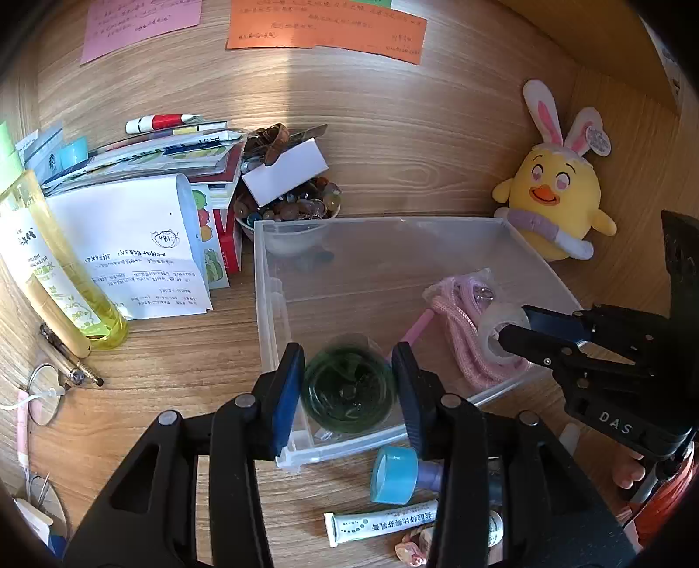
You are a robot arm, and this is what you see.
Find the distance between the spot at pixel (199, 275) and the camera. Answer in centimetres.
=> around 17.7 cm
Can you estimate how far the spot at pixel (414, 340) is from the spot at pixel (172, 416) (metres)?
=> around 0.189 m
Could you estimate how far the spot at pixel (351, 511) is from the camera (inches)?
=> around 4.9 in
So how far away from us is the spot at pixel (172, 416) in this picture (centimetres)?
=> around 6.4 cm
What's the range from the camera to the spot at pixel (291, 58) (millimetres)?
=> around 194 mm
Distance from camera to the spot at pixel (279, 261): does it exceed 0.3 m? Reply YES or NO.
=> NO
